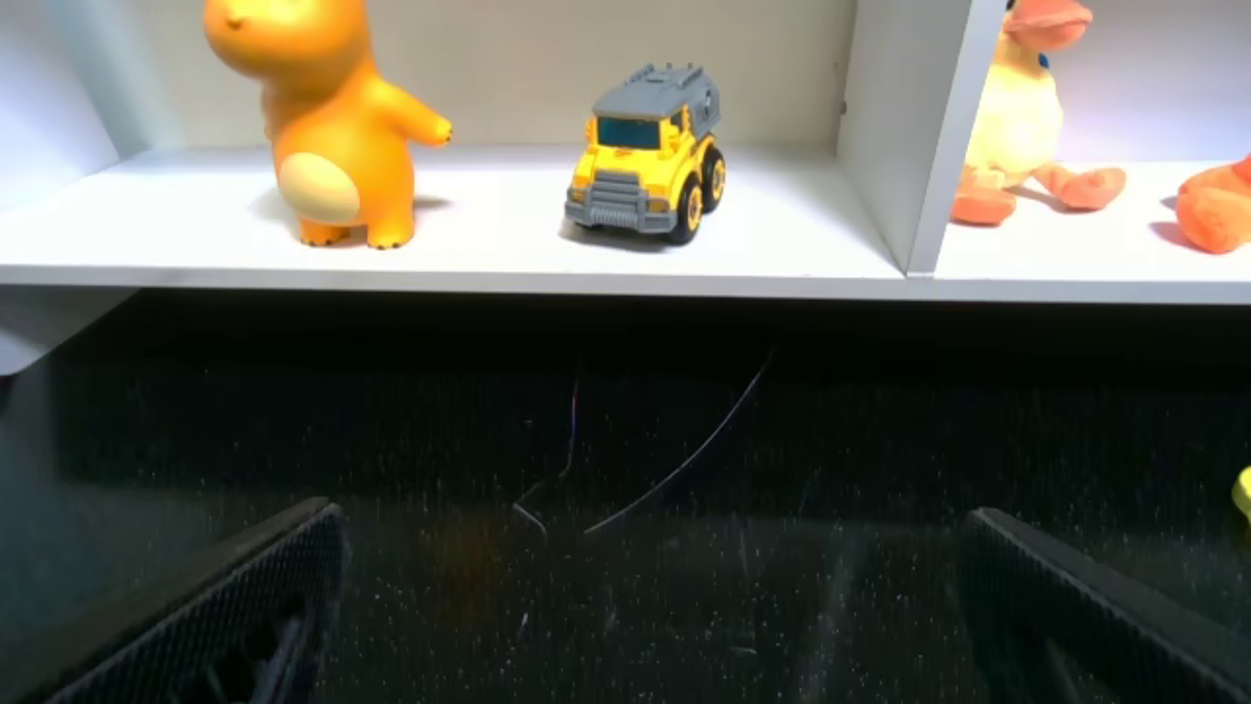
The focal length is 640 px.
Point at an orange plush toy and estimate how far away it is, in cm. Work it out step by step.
Location: (1214, 198)
Edges: (1213, 171), (1213, 251)
Apparent size = 251 - 171 = 80 px
True size ~ 3.6 cm
Distance = focal length * true size / apparent size = 640 * 3.6 / 80 = 28.8 cm
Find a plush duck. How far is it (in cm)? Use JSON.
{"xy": [1013, 145], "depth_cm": 32.2}
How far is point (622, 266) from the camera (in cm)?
30.3
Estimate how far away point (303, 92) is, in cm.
28.0
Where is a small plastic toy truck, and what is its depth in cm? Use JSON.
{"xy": [649, 178], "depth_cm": 28.9}
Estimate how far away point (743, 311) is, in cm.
45.4
